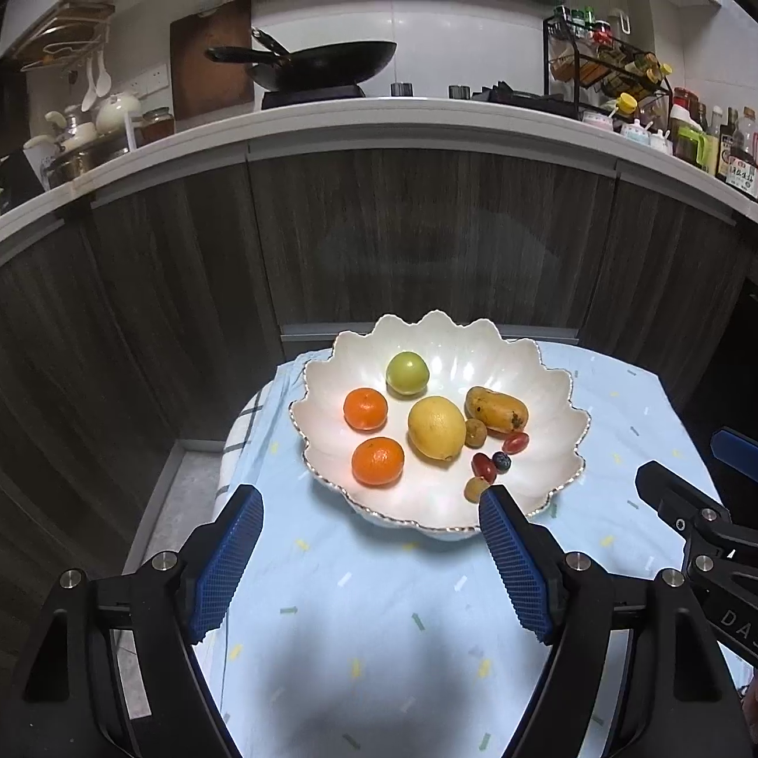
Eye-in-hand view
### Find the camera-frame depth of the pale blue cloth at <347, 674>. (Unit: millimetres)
206 mm

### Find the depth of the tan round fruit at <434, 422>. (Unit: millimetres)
321 mm

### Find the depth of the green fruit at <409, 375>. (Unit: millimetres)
387 mm

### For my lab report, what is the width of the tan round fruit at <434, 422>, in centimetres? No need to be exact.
5 cm

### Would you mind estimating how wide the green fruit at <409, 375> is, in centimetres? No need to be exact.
5 cm

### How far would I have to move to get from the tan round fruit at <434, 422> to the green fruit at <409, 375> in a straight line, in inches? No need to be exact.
3 in

